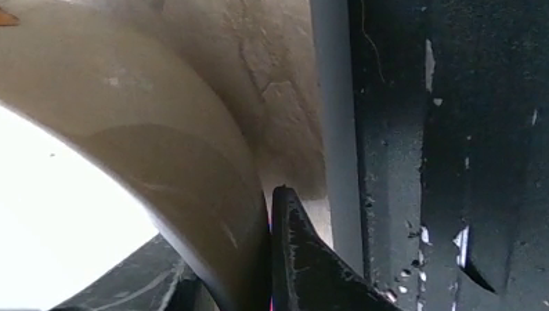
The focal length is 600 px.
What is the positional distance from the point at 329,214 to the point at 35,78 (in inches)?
3.20

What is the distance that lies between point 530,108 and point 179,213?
0.06 metres

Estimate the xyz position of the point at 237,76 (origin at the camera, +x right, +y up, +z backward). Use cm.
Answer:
(-0.9, 1.9, -13.9)

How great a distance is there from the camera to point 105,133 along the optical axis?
0.09 metres

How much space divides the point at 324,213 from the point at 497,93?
61 mm

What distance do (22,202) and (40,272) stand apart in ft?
0.07

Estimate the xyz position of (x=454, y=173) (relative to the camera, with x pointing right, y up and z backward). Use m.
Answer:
(0.036, -0.003, -0.120)

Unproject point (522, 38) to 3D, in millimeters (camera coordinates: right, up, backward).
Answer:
(41, 19, -96)

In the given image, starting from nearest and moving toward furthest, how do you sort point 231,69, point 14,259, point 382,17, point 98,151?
1. point 98,151
2. point 382,17
3. point 231,69
4. point 14,259

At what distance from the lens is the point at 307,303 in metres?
0.08

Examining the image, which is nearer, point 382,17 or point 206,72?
point 382,17

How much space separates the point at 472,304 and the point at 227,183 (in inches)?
2.70

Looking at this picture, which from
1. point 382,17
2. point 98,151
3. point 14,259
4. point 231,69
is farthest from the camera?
point 14,259

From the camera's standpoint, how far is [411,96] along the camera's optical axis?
12.0 cm

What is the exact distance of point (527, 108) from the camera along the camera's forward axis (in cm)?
10.2

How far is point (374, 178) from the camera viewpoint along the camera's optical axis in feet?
0.46

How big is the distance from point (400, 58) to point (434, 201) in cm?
3.2

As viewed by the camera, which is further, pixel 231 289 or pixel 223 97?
pixel 223 97

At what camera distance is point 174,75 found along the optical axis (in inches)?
4.52

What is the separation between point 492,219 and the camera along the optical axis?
121 millimetres

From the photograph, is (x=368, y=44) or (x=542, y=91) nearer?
(x=542, y=91)

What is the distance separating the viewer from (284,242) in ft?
0.34

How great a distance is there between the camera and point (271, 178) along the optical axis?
155 millimetres
